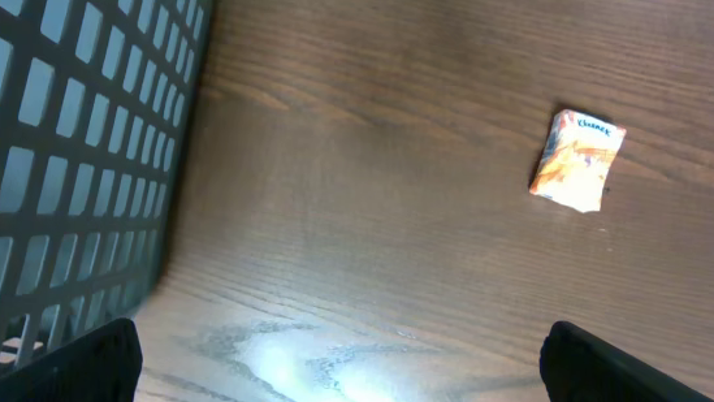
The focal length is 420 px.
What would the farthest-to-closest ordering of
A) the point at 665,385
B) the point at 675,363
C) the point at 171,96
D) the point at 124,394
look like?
the point at 675,363, the point at 171,96, the point at 124,394, the point at 665,385

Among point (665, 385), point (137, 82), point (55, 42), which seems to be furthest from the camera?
point (137, 82)

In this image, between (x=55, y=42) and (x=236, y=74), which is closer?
(x=55, y=42)

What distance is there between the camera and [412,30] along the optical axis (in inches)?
15.18

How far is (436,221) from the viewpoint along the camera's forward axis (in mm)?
375

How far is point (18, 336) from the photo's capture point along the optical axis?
0.179 metres

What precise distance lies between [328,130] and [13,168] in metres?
0.253

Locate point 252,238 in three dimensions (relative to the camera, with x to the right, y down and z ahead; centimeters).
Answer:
(-9.3, 3.3, 37.2)

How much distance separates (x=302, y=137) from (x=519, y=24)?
0.222 meters

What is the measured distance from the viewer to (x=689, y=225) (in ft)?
1.233

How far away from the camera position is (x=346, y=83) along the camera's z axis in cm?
38.2

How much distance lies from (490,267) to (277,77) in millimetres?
254

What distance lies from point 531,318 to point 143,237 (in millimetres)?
323

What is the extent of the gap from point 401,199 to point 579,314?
181mm

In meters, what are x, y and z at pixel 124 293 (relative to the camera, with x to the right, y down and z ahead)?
(-0.163, 0.065, 0.288)

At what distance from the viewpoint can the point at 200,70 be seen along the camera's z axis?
1.255ft

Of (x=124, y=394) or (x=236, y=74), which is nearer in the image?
(x=124, y=394)

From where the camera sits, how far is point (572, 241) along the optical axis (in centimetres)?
37.4

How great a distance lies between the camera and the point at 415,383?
366mm

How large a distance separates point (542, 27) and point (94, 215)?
389 mm

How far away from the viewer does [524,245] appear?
374mm

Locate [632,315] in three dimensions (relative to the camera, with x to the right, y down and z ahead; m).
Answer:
(0.235, 0.098, 0.370)

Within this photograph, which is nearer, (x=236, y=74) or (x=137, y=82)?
(x=137, y=82)
